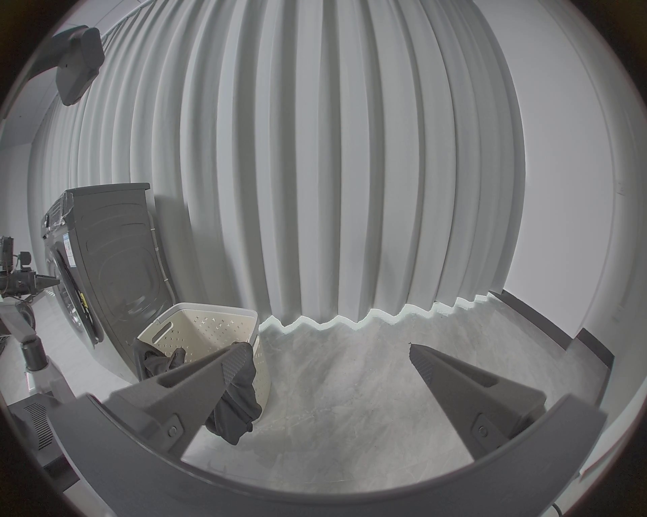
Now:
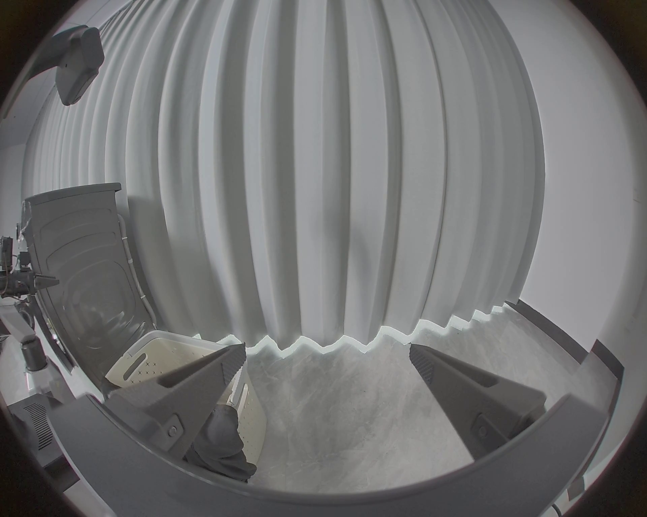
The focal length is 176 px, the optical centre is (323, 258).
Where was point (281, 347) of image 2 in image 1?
[284, 324]
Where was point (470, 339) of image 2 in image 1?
[453, 322]
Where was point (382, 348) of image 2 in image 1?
[371, 327]
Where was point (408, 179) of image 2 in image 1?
[389, 181]
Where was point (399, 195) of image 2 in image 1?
[381, 195]
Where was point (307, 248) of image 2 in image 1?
[307, 238]
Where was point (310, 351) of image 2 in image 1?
[309, 328]
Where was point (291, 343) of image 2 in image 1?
[292, 321]
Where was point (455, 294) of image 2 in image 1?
[436, 280]
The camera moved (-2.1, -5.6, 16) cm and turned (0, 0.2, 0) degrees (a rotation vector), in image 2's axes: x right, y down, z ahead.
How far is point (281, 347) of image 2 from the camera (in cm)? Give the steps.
Same point in image 1: (284, 324)
Lens distortion: too large to triangulate
Estimated depth ≈ 78.3 cm
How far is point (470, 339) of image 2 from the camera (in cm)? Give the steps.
Same point in image 1: (453, 322)
Lens distortion: too large to triangulate
Estimated depth ≈ 75.1 cm
